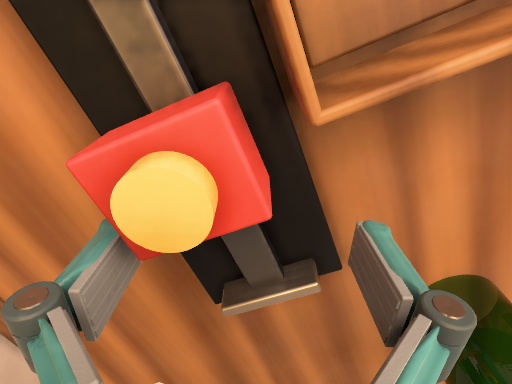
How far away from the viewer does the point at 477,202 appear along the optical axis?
0.554 feet

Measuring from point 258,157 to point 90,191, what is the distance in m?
0.06

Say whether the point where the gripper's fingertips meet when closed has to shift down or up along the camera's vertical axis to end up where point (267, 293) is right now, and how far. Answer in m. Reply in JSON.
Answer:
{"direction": "down", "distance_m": 0.036}

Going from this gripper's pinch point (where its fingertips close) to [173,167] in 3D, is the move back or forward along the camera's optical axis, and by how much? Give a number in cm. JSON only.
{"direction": "back", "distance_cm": 5.4}

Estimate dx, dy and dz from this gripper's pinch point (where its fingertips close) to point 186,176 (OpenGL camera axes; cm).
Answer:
(-1.5, 2.6, 5.4)

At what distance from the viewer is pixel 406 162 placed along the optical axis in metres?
0.16

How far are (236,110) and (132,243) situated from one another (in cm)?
6.1

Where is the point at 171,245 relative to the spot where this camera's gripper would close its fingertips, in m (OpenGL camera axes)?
(-0.022, 0.005, 0.042)

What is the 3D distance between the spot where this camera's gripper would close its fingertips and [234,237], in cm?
2.4

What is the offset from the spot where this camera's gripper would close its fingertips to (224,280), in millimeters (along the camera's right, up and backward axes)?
(-16, -36, -55)

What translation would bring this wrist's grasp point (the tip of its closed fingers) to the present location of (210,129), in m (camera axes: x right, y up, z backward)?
(-0.009, 0.040, 0.048)

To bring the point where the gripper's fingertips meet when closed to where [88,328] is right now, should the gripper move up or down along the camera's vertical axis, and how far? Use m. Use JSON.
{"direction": "down", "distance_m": 0.024}

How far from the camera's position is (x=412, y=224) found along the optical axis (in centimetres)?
17.7

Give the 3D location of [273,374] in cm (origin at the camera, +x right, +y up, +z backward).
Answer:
(1.5, -15.9, -25.5)

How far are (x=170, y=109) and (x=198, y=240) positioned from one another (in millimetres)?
46

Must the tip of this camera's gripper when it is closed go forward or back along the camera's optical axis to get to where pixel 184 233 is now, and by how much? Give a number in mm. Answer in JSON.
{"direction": "back", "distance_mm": 45}

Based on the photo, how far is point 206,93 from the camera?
0.10 meters

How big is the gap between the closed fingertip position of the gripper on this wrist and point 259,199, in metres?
0.04

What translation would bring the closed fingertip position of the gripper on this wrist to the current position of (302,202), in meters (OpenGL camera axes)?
(0.030, 0.016, -0.026)

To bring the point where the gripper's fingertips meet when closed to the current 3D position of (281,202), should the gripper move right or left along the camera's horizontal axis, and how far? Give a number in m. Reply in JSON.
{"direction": "right", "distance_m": 0.018}
